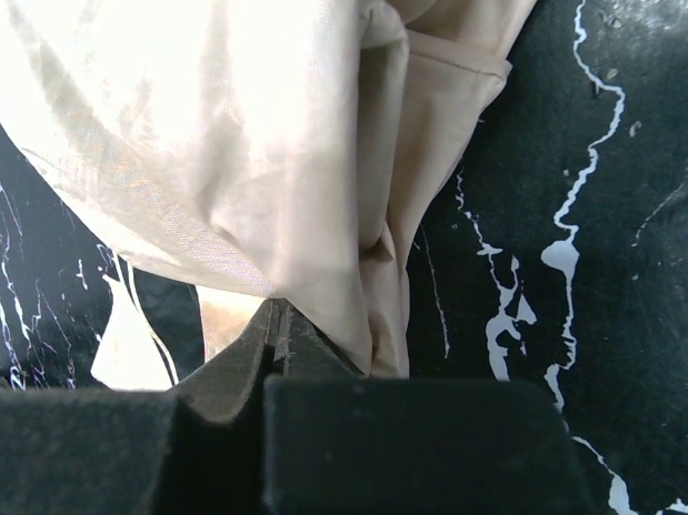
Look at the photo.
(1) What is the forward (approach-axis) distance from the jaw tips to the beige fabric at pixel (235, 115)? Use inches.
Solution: 0.4 in
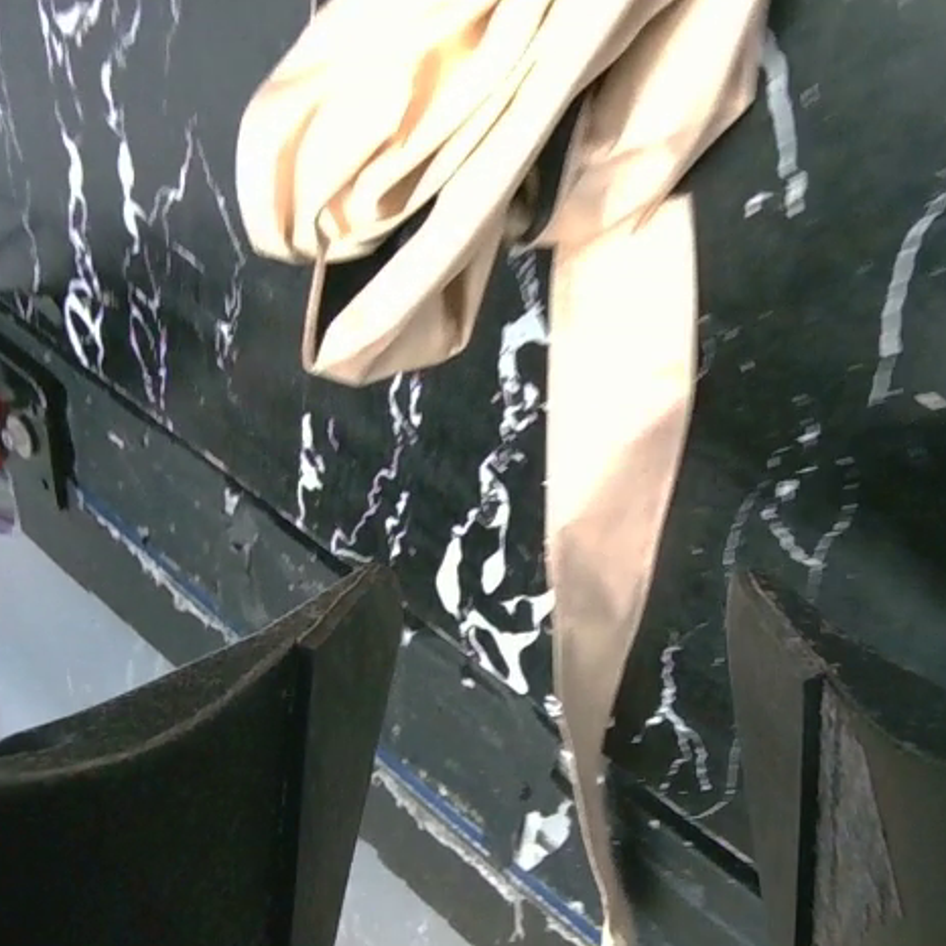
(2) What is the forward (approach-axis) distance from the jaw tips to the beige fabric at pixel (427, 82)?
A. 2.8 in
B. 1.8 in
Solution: A
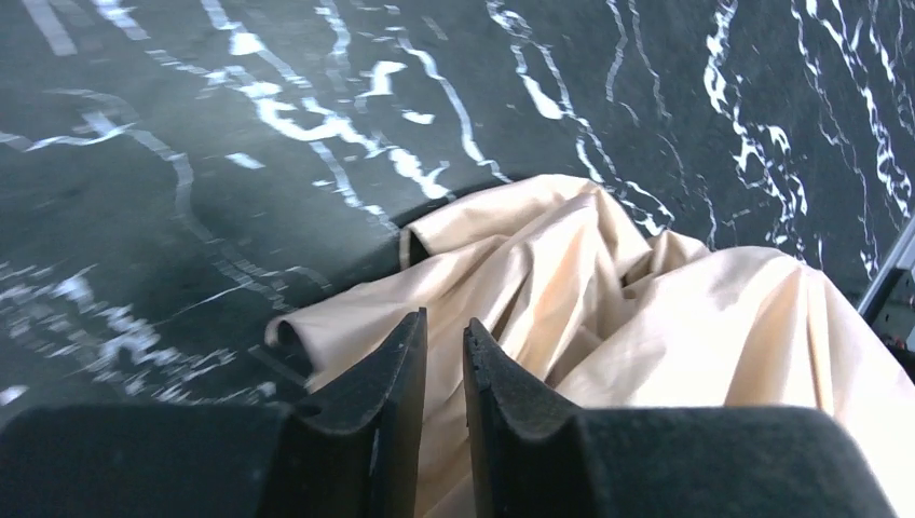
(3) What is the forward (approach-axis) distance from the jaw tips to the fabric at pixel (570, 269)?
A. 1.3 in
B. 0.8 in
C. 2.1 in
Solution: A
